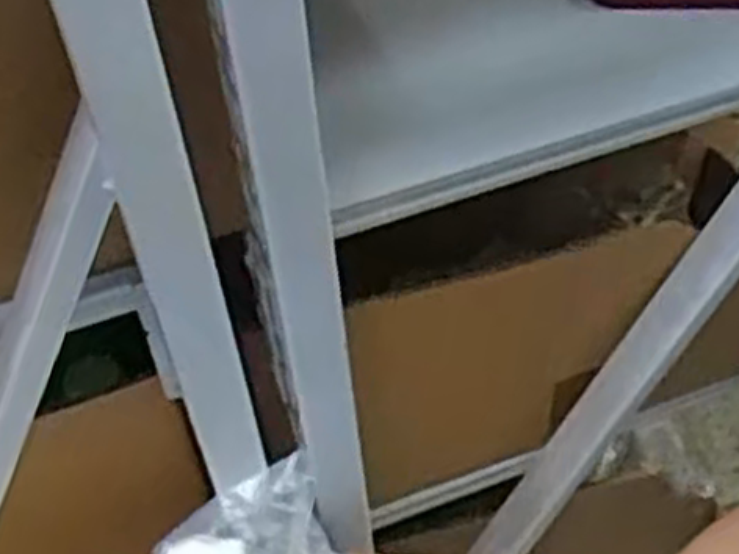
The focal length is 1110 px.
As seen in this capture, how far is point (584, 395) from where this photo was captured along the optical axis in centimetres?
72.7

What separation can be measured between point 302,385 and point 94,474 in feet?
0.603

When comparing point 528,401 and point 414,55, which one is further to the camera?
point 528,401

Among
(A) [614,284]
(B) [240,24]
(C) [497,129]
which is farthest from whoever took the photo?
(A) [614,284]

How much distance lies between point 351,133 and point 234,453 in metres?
0.169

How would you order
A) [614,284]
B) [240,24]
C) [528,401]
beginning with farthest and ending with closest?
[528,401] > [614,284] > [240,24]

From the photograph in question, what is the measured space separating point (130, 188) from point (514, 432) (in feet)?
1.346

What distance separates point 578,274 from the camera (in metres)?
0.665

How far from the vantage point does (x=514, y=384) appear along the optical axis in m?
0.734

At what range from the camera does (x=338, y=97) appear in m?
0.582

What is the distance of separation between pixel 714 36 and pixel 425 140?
18.8 cm

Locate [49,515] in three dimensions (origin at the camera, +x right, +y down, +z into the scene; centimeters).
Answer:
(-18.5, 13.6, 67.8)

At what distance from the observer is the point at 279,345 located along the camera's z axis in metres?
0.530

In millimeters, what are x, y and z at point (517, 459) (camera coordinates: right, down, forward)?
(101, 122, 777)

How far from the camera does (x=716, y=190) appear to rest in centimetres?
87.8

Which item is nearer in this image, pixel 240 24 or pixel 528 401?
pixel 240 24

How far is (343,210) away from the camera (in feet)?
1.813

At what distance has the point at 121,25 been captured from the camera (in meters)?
0.366

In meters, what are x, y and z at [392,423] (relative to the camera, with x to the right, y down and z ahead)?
(0.016, 0.096, 0.765)

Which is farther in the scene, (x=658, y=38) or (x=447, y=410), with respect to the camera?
(x=447, y=410)

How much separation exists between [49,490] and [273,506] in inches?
6.52

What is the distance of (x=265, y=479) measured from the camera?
1.873 feet

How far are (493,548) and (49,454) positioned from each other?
12.52 inches
